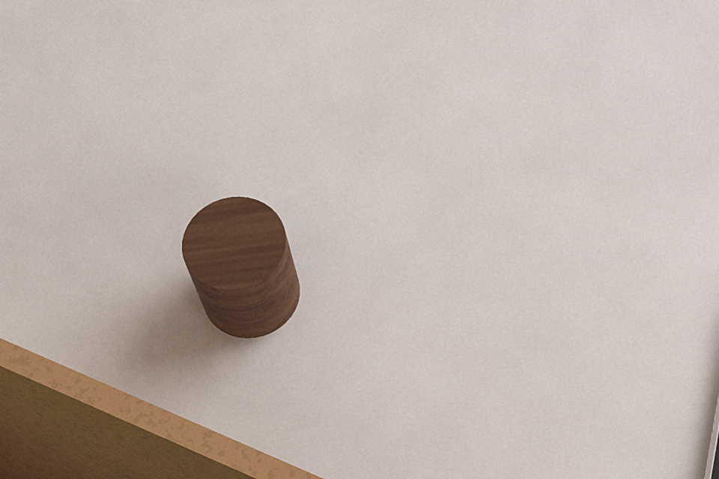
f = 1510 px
- Pick the farther one: the surface at column 189, row 456 or the cylinder seen at column 242, row 266. Tell me briefly.
- That's the cylinder seen at column 242, row 266.
- If you stretched a string from the surface at column 712, row 463 straight to the surface at column 251, row 224, how long would it be? Tell me briefly.
- I get 7.5 inches.
- So how far away from us is the surface at column 218, row 310 in this picture? Tell me briefly.
- The depth is 22.8 inches.
- Camera distance of the surface at column 282, row 448? Tell me briefly.
- Roughly 22.6 inches.
- Is the surface at column 251, row 224 out past 50 inches from the camera?
- No.
- Is the surface at column 79, row 309 out past 10 inches from the camera?
- Yes.
